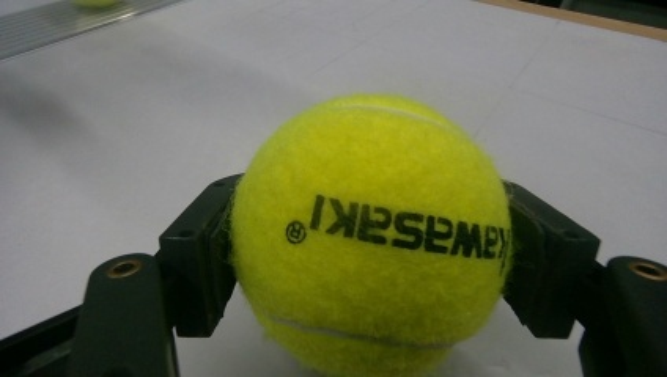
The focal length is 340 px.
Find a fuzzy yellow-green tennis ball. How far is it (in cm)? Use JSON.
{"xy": [372, 226], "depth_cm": 5.0}
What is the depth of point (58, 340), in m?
0.06
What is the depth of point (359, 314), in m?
0.05
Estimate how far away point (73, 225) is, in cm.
15.1
